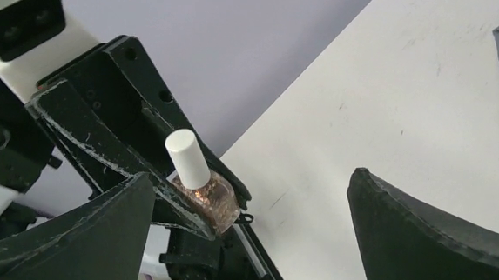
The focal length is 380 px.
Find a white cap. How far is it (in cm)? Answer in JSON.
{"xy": [181, 143], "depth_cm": 18.4}
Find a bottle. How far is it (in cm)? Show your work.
Pixel: (206, 189)
Endpoints: (183, 192), (213, 171)
Size in pixels = √((213 − 183)² + (192 − 171)²) = 37 px
Real size ≈ 2.0 cm
Depth = focal length × real size / size in pixels = 380 × 2.0 / 37 = 20.5 cm
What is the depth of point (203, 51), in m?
0.733
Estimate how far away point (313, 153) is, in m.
0.634
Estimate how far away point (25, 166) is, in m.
0.323
